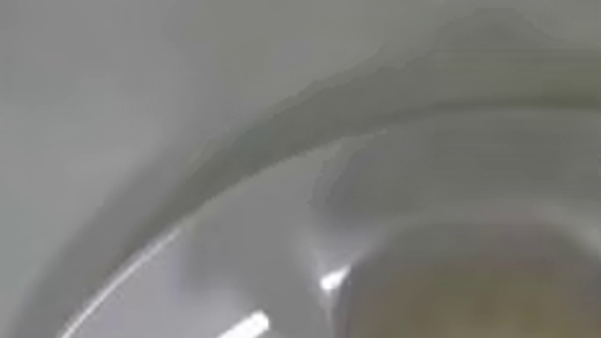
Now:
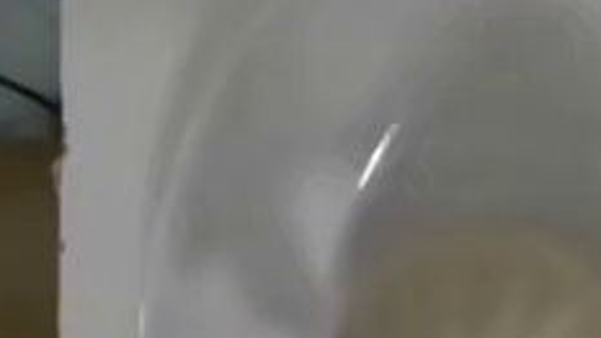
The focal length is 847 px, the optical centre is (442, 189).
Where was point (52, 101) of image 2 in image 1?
out of view
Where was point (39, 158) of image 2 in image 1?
out of view
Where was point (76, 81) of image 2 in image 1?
out of view
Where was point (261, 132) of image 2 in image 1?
out of view
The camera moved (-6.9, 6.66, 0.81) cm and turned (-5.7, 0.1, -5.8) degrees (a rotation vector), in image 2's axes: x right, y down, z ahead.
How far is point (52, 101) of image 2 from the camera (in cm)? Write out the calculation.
Match in image 1: out of view, so can't triangulate
Depth by eye: about 76.1 cm
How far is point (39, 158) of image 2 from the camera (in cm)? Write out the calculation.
Match in image 1: out of view, so can't triangulate
Depth by eye: about 96.1 cm
